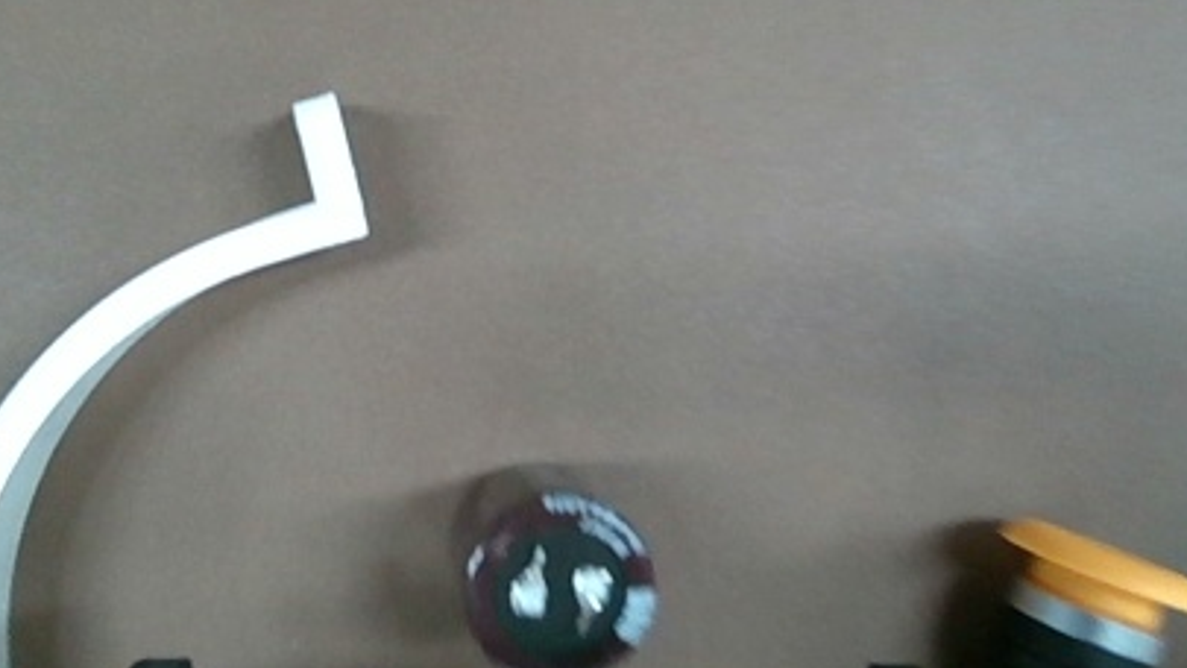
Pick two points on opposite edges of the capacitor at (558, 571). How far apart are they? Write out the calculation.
Physical size ≈ 2.9 cm
Endpoints: (463, 587), (651, 557)
Apparent size = sqrt((651 - 463)^2 + (587 - 557)^2) = 190 px
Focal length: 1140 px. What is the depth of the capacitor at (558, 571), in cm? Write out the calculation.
Distance from the camera = focal length * physical size / apparent size = 1140 * 2.9 / 190 = 17.4 cm
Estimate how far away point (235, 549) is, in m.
0.21
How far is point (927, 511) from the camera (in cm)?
23.4
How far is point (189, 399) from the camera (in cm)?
20.8
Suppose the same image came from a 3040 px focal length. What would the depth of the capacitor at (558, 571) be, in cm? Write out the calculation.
Distance from the camera = focal length * physical size / apparent size = 3040 * 2.9 / 190 = 46.4 cm
